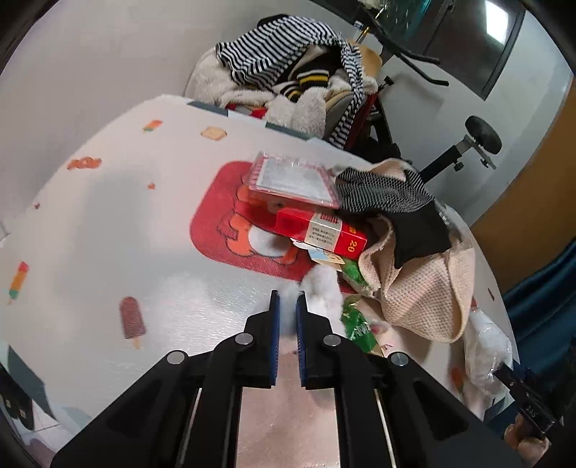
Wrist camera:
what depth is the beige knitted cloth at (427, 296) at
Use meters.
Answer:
Around 0.19 m.
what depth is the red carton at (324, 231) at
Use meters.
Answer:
Around 0.21 m.
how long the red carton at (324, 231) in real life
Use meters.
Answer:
Probably 0.09 m.
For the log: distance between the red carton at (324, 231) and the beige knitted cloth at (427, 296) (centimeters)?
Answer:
Around 13 cm, point to point.
